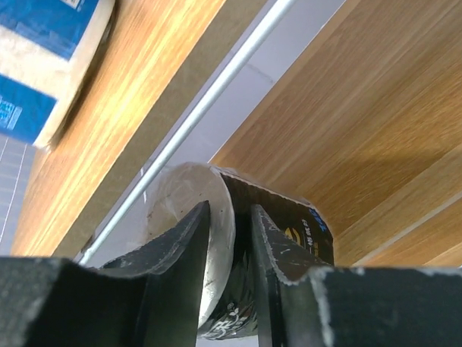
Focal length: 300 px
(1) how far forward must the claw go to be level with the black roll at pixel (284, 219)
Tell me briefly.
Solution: 0.9 cm in the pointing direction.
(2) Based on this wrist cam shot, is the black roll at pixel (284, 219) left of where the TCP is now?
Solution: nope
